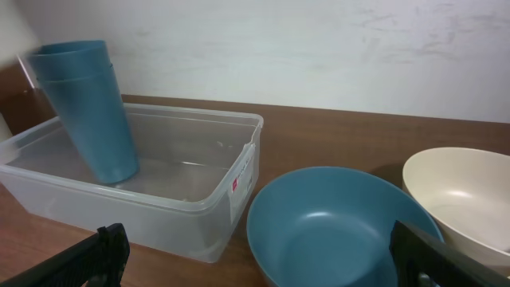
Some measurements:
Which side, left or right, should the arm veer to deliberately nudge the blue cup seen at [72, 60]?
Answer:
left
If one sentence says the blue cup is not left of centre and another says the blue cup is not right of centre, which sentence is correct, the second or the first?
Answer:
the second
